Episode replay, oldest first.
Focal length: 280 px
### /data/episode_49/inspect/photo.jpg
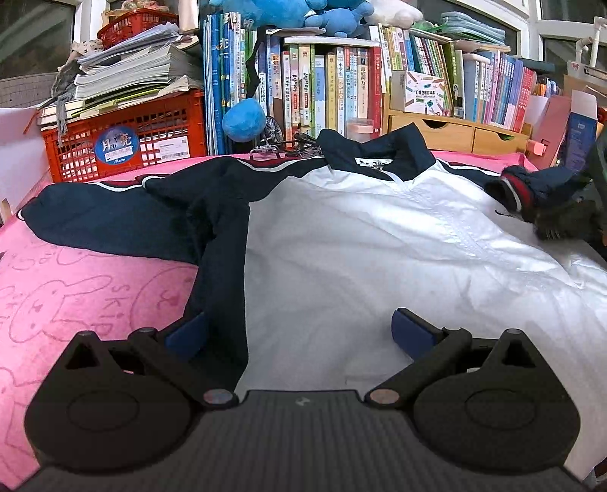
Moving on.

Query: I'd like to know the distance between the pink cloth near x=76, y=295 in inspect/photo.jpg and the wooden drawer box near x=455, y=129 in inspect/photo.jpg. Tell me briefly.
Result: That's roughly 72cm.
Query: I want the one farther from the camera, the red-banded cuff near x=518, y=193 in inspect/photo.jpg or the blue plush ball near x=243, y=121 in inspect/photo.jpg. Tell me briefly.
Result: Looks like the blue plush ball.
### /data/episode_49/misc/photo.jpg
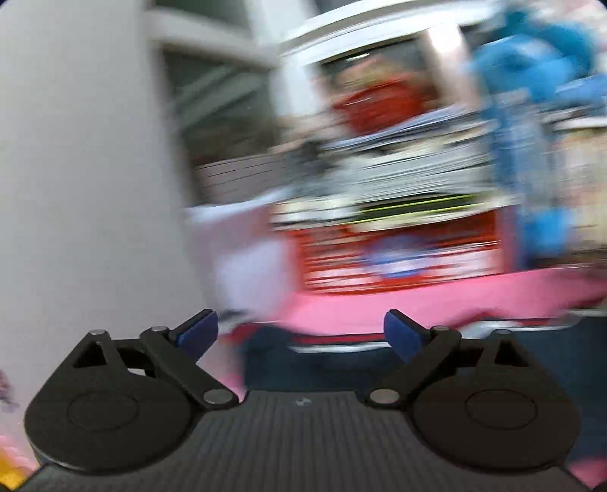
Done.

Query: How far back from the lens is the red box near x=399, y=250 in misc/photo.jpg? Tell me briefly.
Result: I'd estimate 43cm.
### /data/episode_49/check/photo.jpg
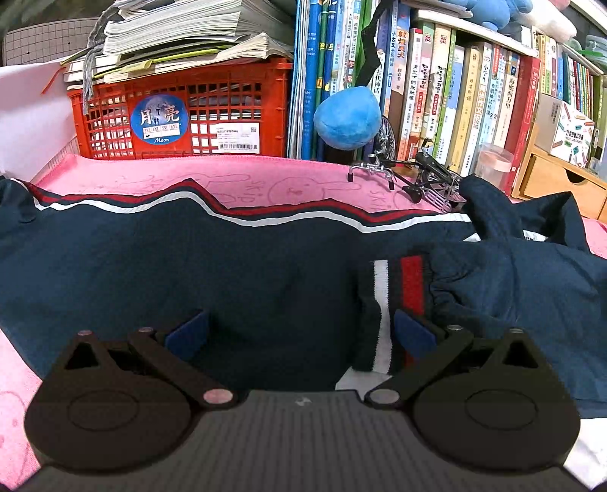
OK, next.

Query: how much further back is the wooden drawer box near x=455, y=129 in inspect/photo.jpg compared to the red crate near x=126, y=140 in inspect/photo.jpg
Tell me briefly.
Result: Just about 11cm.
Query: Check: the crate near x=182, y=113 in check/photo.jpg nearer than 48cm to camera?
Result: Yes.
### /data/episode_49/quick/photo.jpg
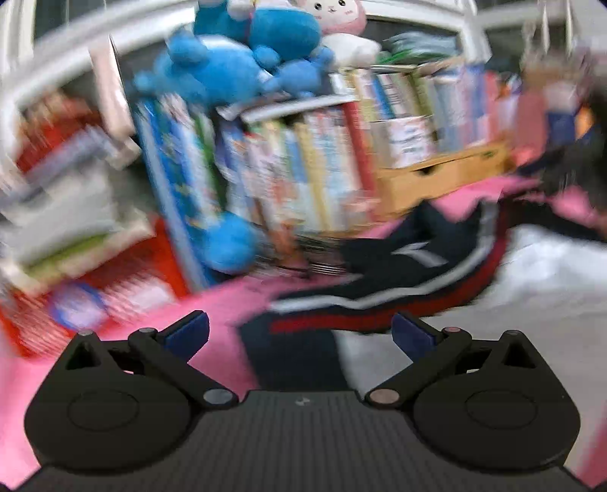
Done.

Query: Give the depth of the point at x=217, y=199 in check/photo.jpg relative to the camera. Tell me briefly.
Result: I'd say 26cm.
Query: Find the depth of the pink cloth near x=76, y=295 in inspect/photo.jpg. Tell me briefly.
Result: It's 16cm away.
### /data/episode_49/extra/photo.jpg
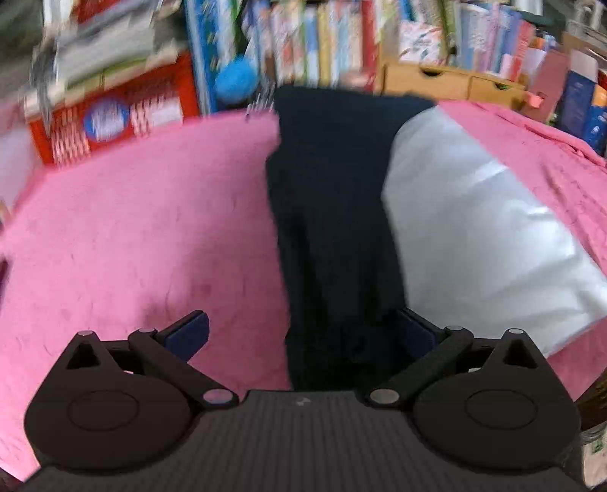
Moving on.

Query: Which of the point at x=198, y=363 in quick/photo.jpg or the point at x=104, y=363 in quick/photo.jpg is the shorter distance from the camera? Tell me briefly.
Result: The point at x=104, y=363 in quick/photo.jpg, I think.
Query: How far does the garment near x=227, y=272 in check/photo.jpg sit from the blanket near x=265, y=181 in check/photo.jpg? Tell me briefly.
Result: Straight line: 15cm.
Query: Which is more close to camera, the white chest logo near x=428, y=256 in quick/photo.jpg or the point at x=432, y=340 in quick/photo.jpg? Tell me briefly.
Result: The point at x=432, y=340 in quick/photo.jpg is the nearer one.
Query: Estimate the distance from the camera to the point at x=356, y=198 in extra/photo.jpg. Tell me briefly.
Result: The point at x=356, y=198 in extra/photo.jpg sits about 15cm away.
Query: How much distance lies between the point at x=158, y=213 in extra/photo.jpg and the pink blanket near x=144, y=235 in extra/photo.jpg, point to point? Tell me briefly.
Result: It comes to 3cm.
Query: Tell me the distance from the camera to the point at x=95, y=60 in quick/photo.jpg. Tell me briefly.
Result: I'd estimate 26cm.
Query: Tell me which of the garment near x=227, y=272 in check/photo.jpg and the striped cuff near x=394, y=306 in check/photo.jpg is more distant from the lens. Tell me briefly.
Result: Farther: the garment
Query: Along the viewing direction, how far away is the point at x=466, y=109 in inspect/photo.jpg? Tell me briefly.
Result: I'd estimate 57cm.
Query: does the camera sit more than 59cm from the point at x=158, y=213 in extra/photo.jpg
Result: No.
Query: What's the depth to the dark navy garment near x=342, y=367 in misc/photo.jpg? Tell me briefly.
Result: Depth: 30cm.
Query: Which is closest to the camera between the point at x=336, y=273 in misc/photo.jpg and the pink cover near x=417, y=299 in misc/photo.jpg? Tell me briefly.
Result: Looks like the pink cover near x=417, y=299 in misc/photo.jpg.
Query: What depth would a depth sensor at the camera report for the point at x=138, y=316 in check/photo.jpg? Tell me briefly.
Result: The point at x=138, y=316 in check/photo.jpg sits about 14cm away.
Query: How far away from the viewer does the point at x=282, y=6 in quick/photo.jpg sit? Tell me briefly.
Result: 35cm from the camera.
